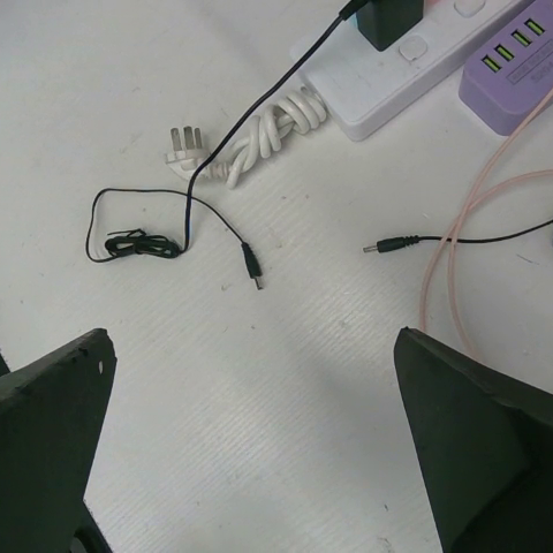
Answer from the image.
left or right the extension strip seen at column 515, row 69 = Right
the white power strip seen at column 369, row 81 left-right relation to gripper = Right
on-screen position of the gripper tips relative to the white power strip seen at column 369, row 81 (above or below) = Below
